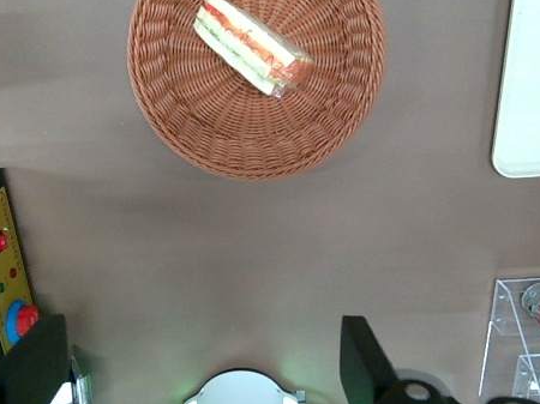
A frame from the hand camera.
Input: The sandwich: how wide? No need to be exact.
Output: 5 cm
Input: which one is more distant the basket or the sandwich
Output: The basket
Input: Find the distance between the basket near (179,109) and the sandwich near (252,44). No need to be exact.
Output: 15 cm
